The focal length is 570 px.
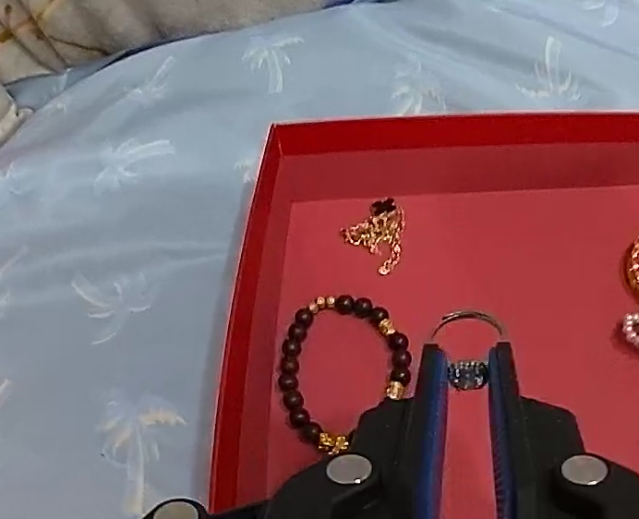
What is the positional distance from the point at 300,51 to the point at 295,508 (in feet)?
1.056

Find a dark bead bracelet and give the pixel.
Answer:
(342, 375)

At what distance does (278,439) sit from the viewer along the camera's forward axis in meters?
0.208

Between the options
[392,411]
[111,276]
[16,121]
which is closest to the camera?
[392,411]

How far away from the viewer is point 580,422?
193mm

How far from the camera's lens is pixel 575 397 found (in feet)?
0.655

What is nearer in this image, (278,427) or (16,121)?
(278,427)

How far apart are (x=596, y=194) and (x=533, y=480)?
0.235 metres

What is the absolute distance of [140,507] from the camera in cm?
19.6

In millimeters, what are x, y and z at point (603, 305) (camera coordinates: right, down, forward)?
(123, 22, 226)

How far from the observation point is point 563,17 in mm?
310

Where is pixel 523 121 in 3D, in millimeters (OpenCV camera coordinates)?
(95, -65, 250)

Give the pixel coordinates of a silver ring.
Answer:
(464, 331)

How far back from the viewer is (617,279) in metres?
0.233

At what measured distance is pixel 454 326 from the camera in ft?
0.759

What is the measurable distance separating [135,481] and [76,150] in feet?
0.661

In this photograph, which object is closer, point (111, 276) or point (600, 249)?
point (600, 249)

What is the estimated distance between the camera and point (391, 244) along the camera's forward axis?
0.267 meters

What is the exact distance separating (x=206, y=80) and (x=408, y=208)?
168 mm
